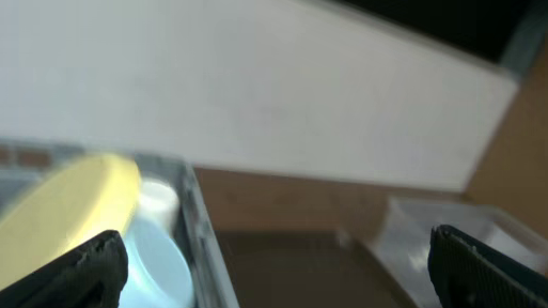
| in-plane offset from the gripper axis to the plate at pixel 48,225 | left by 6.8in, down by 4.5in |
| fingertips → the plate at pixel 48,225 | 9.7in |
